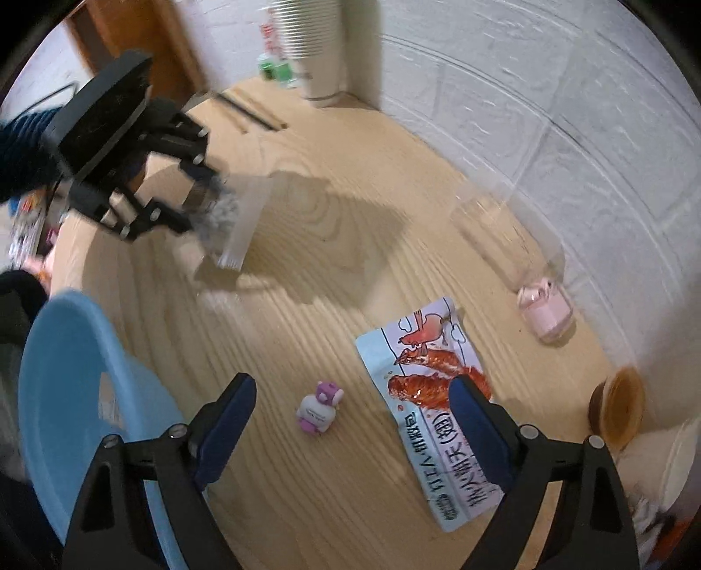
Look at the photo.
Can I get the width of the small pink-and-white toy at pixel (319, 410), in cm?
It's about 2.1 centimetres across.

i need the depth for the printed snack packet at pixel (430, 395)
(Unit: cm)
Close to 14.0 centimetres.

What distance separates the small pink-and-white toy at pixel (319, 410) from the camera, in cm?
Approximately 14.3 centimetres.

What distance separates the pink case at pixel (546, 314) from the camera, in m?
Close to 0.144 metres.

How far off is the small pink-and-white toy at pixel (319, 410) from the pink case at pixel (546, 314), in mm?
Somewhere around 159 millimetres.

